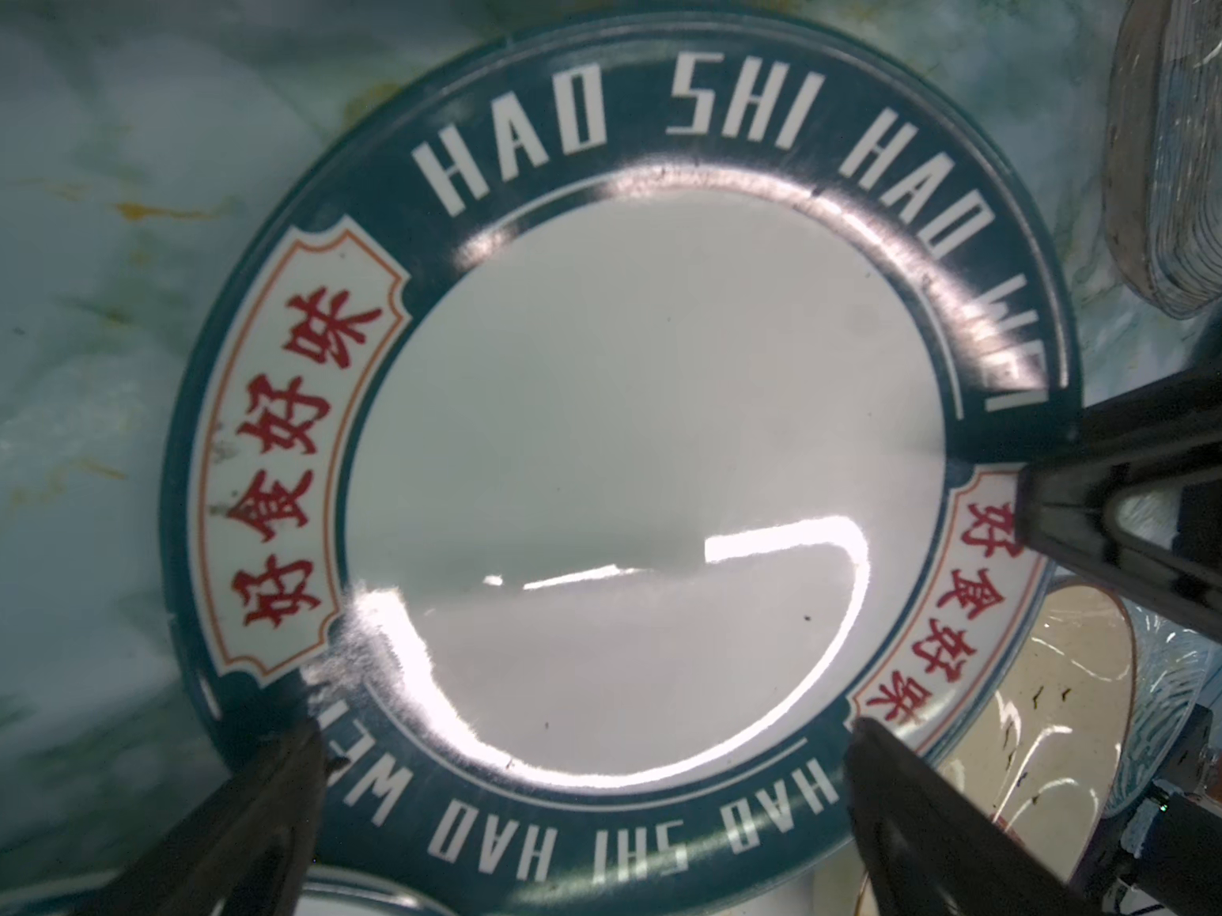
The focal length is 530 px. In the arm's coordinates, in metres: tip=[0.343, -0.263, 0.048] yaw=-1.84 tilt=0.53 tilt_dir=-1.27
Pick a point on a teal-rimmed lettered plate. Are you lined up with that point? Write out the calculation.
Teal-rimmed lettered plate: at (631, 377)
Where the gripper would land: (516, 654)
Offset right in the picture ≈ 0.026 m
Offset up in the picture ≈ 0.058 m
Picture right, in the arm's axes = (cos(yaw), sin(yaw)) = (cos(-1.84), sin(-1.84)) = (-0.266, -0.964)
Picture up, in the arm's axes = (-sin(yaw), cos(yaw)) = (0.964, -0.266)
Move = offset right × picture right + offset up × picture up = 0.026 × (-0.266, -0.964) + 0.058 × (0.964, -0.266) = (0.049, -0.040) m
Target = tip + move = (0.343, -0.263) + (0.049, -0.040) = (0.392, -0.303) m
Length of the move = √(0.049² + (-0.040)²) = 0.063 m
Lined up (within 0.02 m)? 0.063 ≥ 0.02, so no
